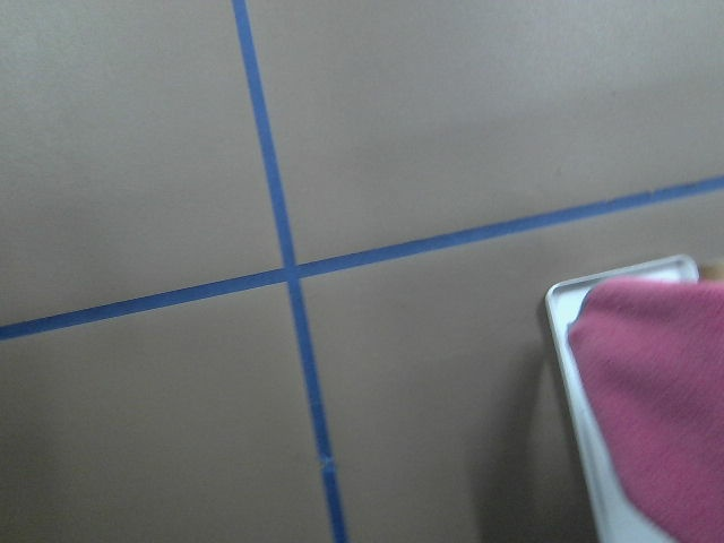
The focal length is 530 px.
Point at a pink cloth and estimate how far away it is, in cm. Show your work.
Location: (645, 338)
Endpoints: (646, 281), (646, 514)
Span in pixels = 514 − 281 = 233 px
True span ≈ 12.1 cm
Depth = focal length × true span / span in pixels = 530 × 12.1 / 233 = 27.5 cm
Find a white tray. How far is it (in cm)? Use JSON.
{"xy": [619, 520], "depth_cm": 36.2}
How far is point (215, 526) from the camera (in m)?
0.361
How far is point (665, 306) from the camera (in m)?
0.273
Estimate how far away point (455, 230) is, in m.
0.382
